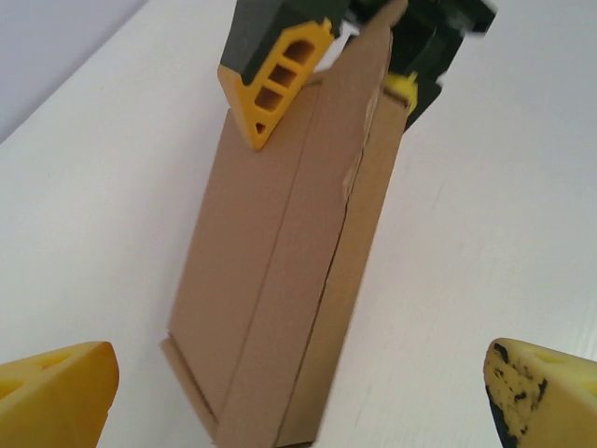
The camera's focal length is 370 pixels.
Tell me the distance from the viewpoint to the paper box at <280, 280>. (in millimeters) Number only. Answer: 127
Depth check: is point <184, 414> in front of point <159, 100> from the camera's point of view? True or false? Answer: True
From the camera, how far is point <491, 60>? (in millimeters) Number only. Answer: 369
